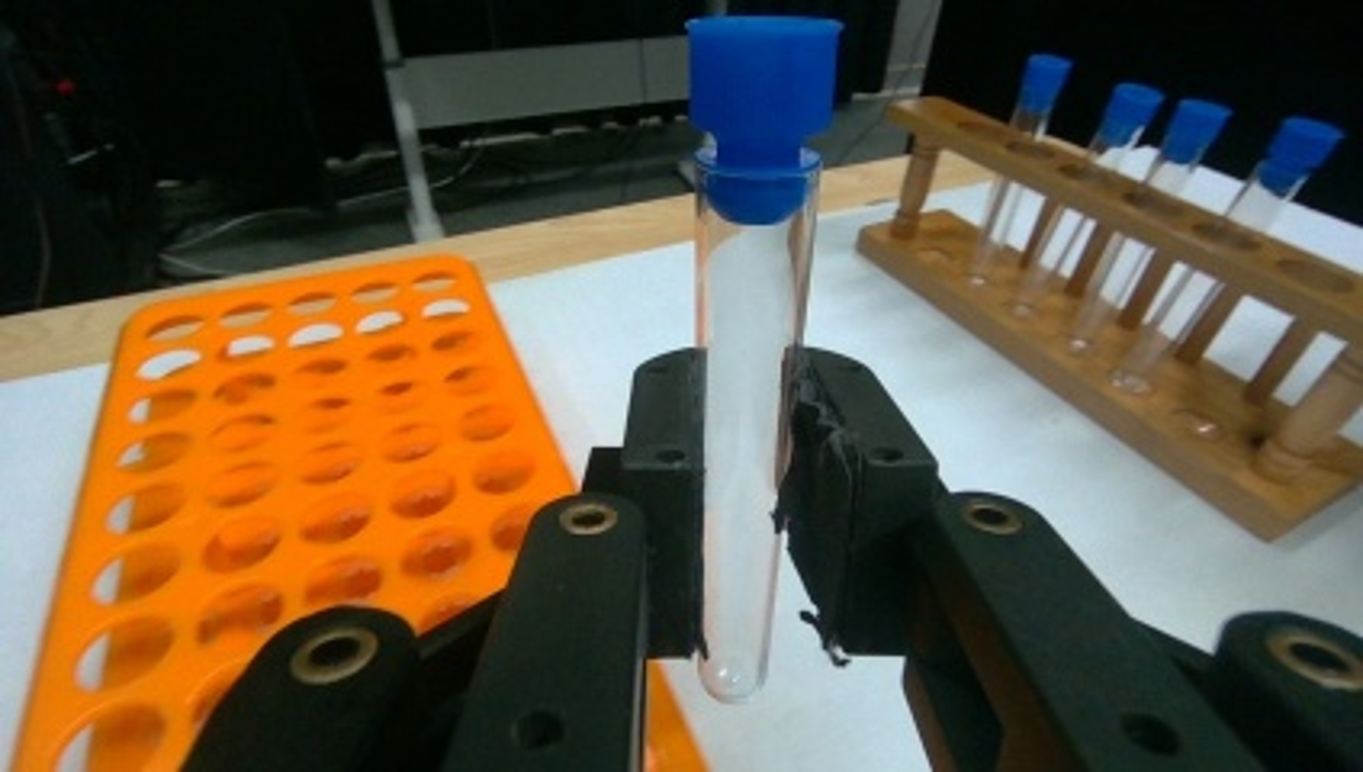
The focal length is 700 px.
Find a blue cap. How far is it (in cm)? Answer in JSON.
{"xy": [1200, 117], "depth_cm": 25.2}
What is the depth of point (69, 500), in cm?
24.5
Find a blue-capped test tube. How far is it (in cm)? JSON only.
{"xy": [1049, 69], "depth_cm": 29.2}
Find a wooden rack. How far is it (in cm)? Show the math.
Location: (1255, 451)
Edge pixels: (1055, 391), (1188, 206)
Span in the image = √((1188 − 1055)² + (391 − 206)²) = 228 px
Real span ≈ 8.9 cm
Distance = focal length × real span ÷ span in the image = 700 × 8.9 ÷ 228 = 27.3 cm
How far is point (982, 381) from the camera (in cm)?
32.1
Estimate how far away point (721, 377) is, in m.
0.077
